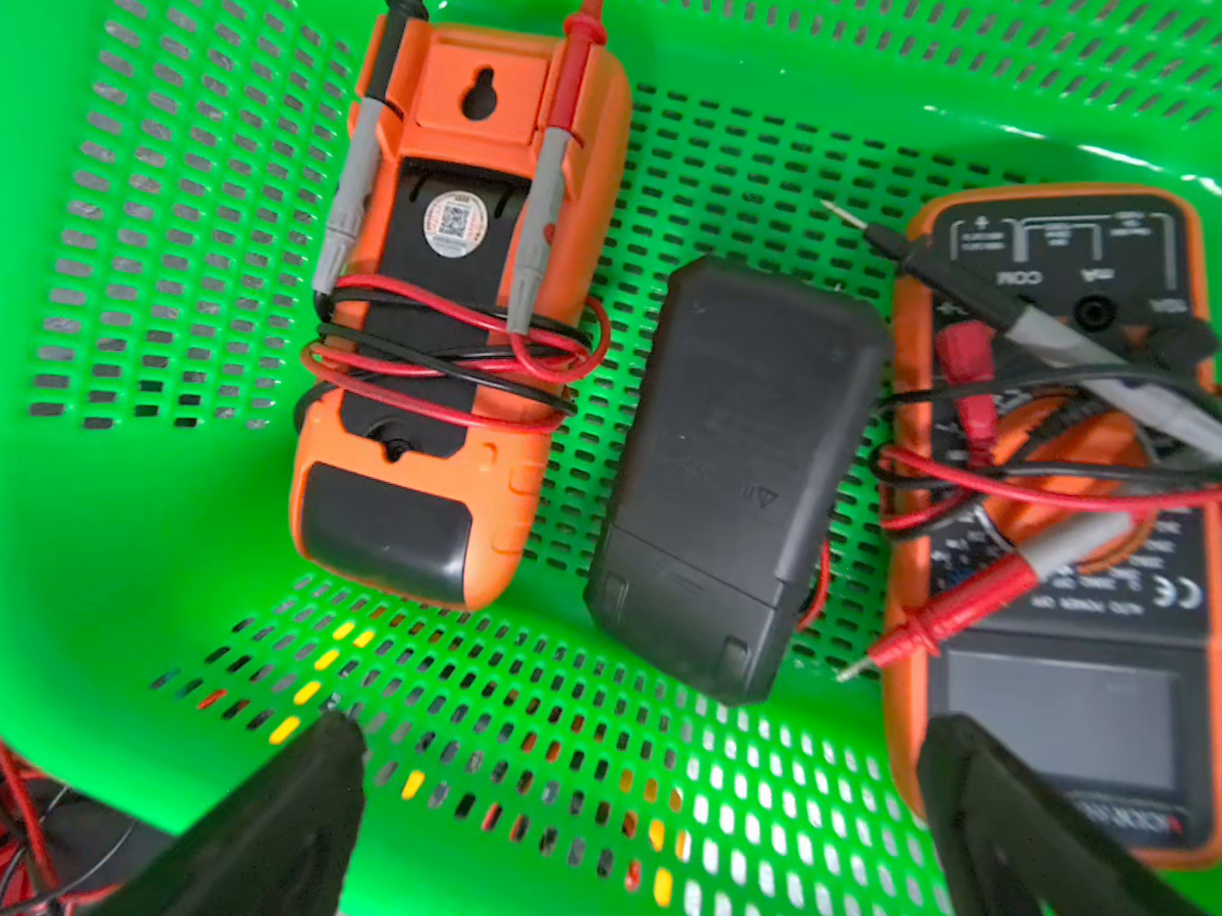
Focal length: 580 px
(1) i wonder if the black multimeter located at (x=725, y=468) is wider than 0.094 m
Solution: nope
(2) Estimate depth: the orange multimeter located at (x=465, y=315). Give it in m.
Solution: around 0.166 m
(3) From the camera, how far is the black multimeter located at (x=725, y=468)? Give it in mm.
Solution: around 168 mm
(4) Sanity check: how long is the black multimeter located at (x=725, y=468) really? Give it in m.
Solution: around 0.115 m
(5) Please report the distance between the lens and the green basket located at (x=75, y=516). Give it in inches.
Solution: around 6.3 in
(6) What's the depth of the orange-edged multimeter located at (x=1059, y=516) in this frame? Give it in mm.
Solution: around 152 mm
